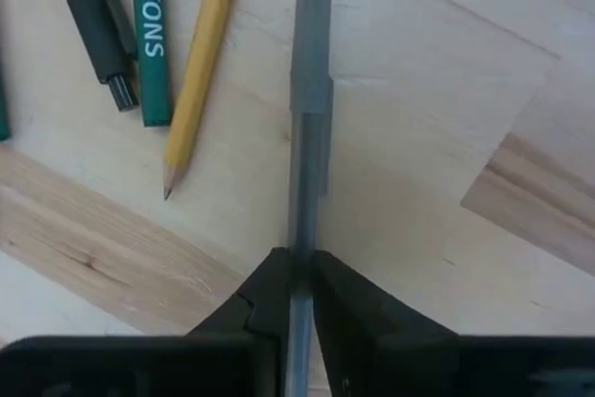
Q1. For a viewer looking at a mirror reflection of this photo, which item sits on the left-hand side, the grey pen located at column 309, row 132 or the yellow pencil located at column 193, row 88?
A1. the grey pen

Q2. Which image direction, right or left, takes a centred tool away from the yellow pencil located at column 193, row 88?
A2. right

